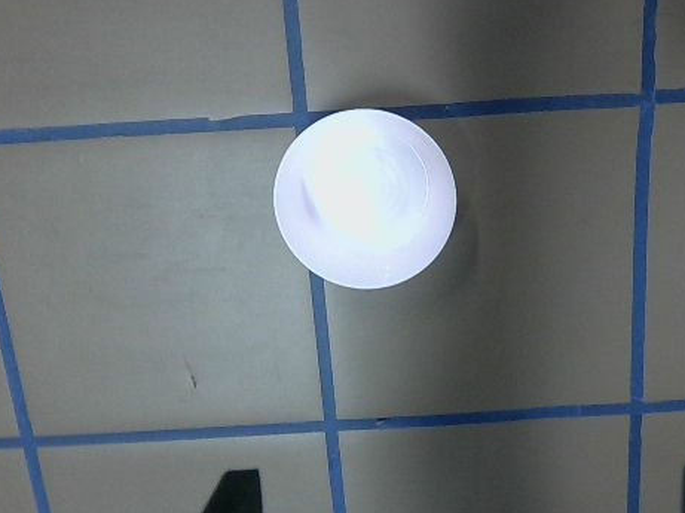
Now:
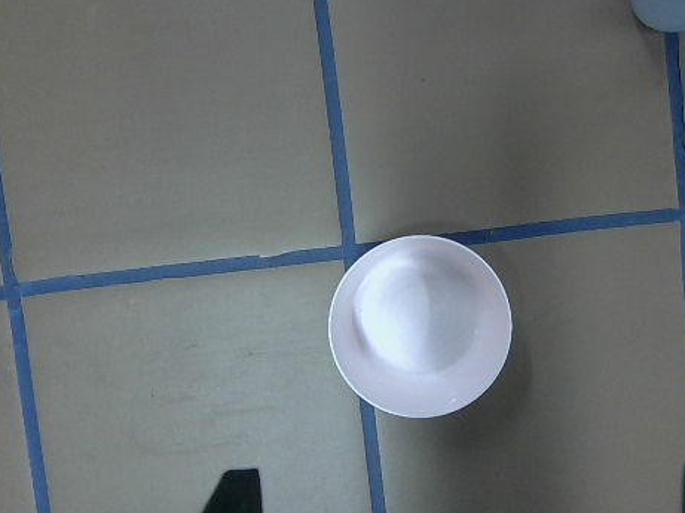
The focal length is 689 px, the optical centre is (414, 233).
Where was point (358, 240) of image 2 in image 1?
[310, 108]
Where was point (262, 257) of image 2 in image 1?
[212, 120]
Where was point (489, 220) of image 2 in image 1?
[445, 95]
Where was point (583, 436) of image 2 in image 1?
[522, 311]
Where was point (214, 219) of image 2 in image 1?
[162, 77]
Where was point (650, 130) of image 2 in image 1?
[620, 7]
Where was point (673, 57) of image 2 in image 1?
out of view
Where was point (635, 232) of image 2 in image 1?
[593, 116]
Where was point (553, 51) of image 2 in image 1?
out of view
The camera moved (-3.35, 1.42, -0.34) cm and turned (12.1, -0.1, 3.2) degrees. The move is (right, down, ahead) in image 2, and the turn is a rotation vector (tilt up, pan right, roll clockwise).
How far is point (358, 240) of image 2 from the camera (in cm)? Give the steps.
Match in image 1: (310, 108)
Lens distortion: small
Corrected for the turn = (310, 108) rotated by (-12.1, 0.1, -3.2) degrees = (310, 261)
Shift in x = 310 - 358 = -48 px
Pixels from centre = 310 - 414 = -104 px
Depth = (focal length · move right - pixels from centre · move ahead) / shift = (689 · (-3.35) - (-104) · (-0.34)) / (-48) = (-2308.15 - 35.36) / (-48) = -2343.51 / (-48) = 48.8 cm
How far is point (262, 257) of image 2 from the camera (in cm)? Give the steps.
Match in image 1: (212, 120)
Lens distortion: small
Corrected for the turn = (212, 120) rotated by (-12.1, 0.1, -3.2) degrees = (214, 278)
Shift in x = 214 - 262 = -48 px
Pixels from centre = 214 - 414 = -200 px
Depth = (focal length · move right - pixels from centre · move ahead) / shift = (689 · (-3.35) - (-200) · (-0.34)) / (-48) = (-2308.15 - 68) / (-48) = -2376.15 / (-48) = 49.5 cm
